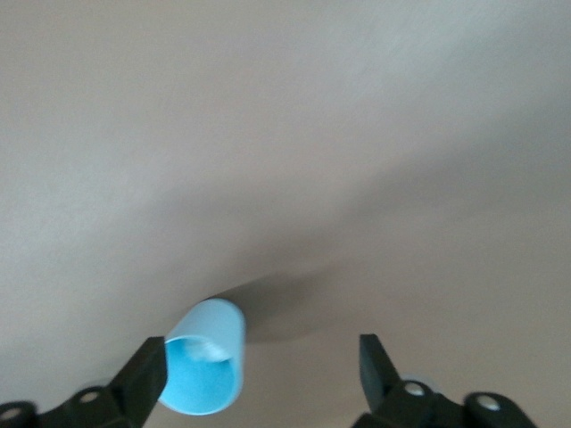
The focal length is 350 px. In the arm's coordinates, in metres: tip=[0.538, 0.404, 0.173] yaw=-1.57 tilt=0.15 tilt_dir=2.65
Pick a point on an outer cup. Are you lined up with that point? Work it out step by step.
Outer cup: at (187, 392)
Where the gripper would land: (287, 232)
Error right in the picture ≈ -0.080 m
Error up in the picture ≈ -0.115 m
Picture right, in the arm's axes = (cos(yaw), sin(yaw)) = (cos(-1.57), sin(-1.57)) = (0.001, -1.000)
Picture up, in the arm's axes = (-sin(yaw), cos(yaw)) = (1.000, 0.001)
Move = error right * picture right + error up * picture up = -0.080 * (0.001, -1.000) + (-0.115) * (1.000, 0.001) = (-0.115, 0.080) m
New position = tip + move = (0.538, 0.404) + (-0.115, 0.080) = (0.423, 0.484) m
Distance to move = sqrt((-0.115)^2 + 0.080^2) = 0.140 m
Lined up (within 0.02 m)? 0.140 >= 0.02, so no
